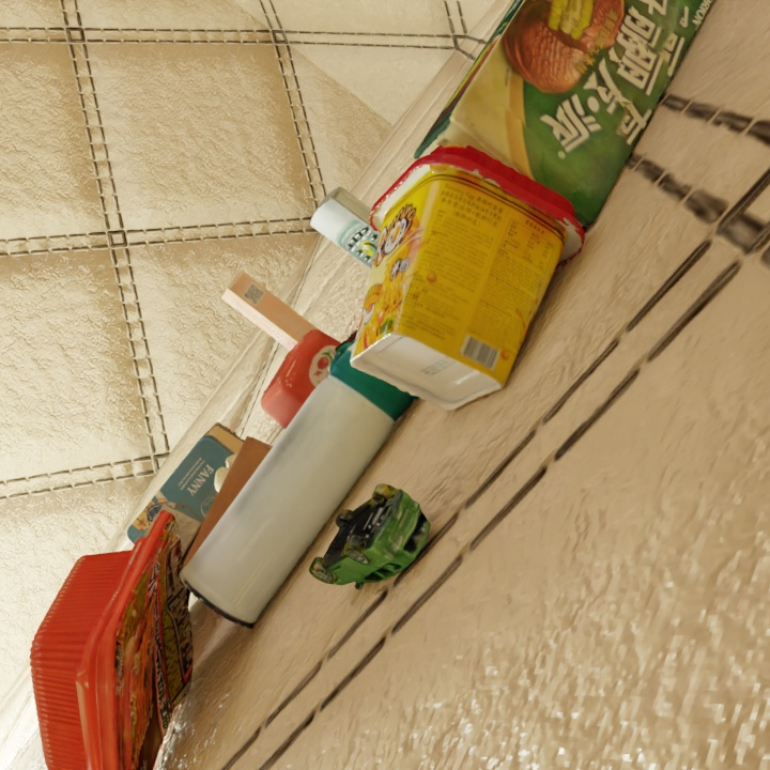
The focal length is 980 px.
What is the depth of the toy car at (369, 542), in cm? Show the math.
Endpoints: (318, 580), (419, 503)
Actual span ≈ 6.9 cm
Apparent span = √((419 − 318)² + (580 − 503)²) = 127 px
Distance from the camera = focal length × actual span ÷ apparent span = 980 × 6.9 ÷ 127 = 53.2 cm
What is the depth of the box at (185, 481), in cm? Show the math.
Endpoints: (225, 426), (133, 542)
Actual span ≈ 16.5 cm
Apparent span = √((225 − 133)² + (542 − 426)²) = 148 px
Distance from the camera = focal length × actual span ÷ apparent span = 980 × 16.5 ÷ 148 = 109.3 cm
